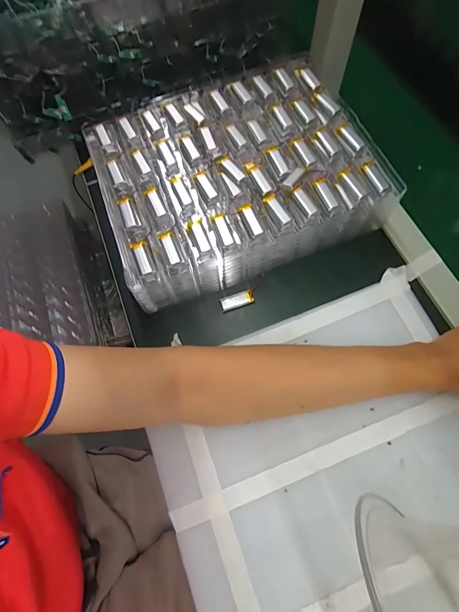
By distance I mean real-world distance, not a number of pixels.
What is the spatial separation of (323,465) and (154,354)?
0.20 m

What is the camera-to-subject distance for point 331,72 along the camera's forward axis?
44.9 cm

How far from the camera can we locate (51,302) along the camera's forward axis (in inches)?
24.95

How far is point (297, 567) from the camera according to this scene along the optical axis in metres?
0.31

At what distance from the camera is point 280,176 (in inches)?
15.04

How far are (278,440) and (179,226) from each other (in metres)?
0.25

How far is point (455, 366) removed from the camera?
310mm

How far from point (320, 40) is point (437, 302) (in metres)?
0.36

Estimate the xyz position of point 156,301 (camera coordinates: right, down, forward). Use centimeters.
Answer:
(-8.5, -0.6, 39.3)

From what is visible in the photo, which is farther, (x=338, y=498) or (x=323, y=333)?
(x=323, y=333)

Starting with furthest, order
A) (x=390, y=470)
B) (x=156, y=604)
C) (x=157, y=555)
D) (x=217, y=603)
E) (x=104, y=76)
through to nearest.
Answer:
(x=104, y=76) → (x=157, y=555) → (x=156, y=604) → (x=390, y=470) → (x=217, y=603)

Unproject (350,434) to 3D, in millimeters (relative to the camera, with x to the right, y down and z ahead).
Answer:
(124, 132, 344)

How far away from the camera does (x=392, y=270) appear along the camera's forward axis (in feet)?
1.33

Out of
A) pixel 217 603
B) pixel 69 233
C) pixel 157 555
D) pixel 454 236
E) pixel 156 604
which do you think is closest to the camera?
pixel 217 603

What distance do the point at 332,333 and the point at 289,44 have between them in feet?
1.46

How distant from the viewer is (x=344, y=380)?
0.31 m

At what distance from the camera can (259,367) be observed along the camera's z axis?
11.95 inches

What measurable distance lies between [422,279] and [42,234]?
2.255 feet

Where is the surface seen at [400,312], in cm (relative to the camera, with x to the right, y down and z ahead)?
(19.9, 0.7, 38.8)

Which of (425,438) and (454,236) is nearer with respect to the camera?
(425,438)

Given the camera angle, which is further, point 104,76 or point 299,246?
point 104,76

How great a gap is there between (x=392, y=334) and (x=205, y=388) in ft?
0.76

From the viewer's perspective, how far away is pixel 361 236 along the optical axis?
427 mm
